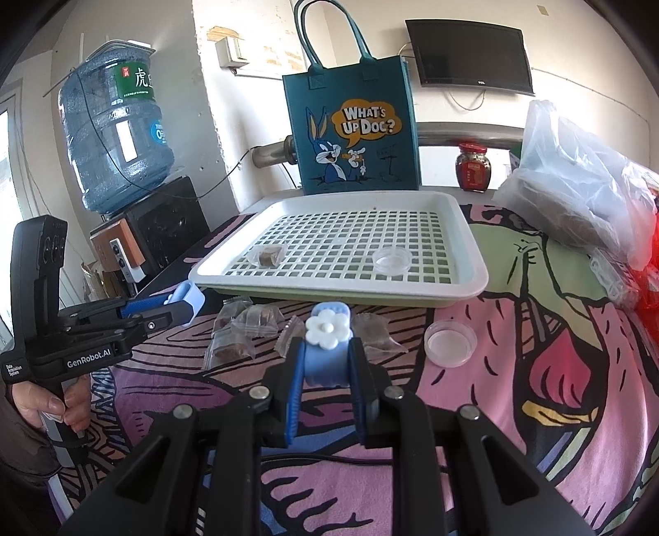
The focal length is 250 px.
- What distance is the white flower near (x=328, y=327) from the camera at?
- It's about 11.8 cm away.
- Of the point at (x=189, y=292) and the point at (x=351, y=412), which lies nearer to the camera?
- Going with the point at (x=351, y=412).
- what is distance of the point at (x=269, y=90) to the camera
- 63.3 cm.
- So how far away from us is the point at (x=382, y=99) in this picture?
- About 38.9 cm.
